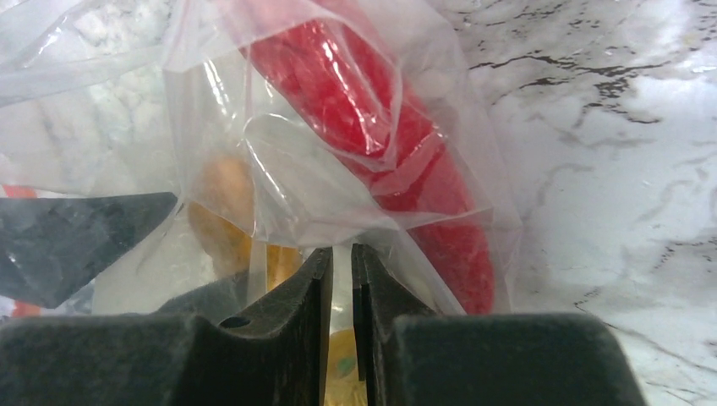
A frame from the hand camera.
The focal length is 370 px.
Find the depth of point (68, 127). Report lengths in cm.
Approx. 21.3 centimetres.

Which is the closer of the two, point (223, 70) or point (445, 173)?
Point (445, 173).

Along the viewing direction, how far away is point (241, 57)? Report lengths in cm.
Approx. 12.4 centimetres.

What's the distance to point (400, 51) from the camera position? Report lengths in cm.
Approx. 9.7 centimetres.

distance from camera to point (340, 79)? Report lengths in cm.
Approx. 10.5 centimetres.

I'd like to know the distance between point (241, 57) and point (223, 70). Report lengths in cm.
Approx. 1.2 centimetres.

